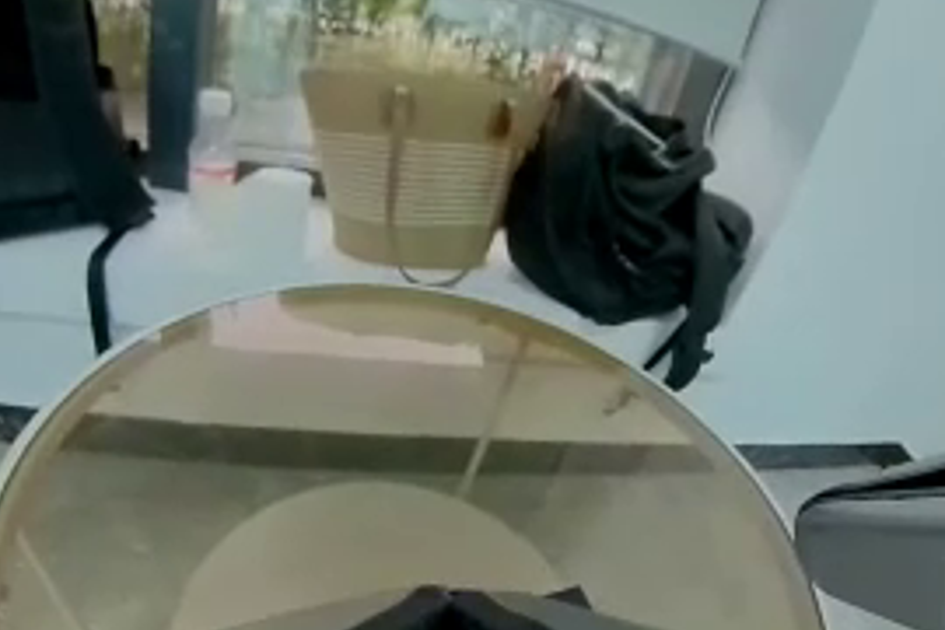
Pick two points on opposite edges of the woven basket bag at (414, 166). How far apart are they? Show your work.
Real size ~ 26.6 cm
Edges: (313, 153), (510, 179)
Size in pixels = sqrt((510 - 313)**2 + (179 - 153)**2) = 199 px
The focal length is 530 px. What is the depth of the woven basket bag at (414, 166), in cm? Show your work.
Distance = focal length * real size / size in pixels = 530 * 26.6 / 199 = 70.8 cm
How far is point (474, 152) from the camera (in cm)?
66.8
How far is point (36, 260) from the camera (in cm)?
57.4
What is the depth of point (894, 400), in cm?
111.5
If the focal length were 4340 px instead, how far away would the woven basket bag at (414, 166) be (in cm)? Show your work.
Distance = focal length * real size / size in pixels = 4340 * 26.6 / 199 = 580.1 cm
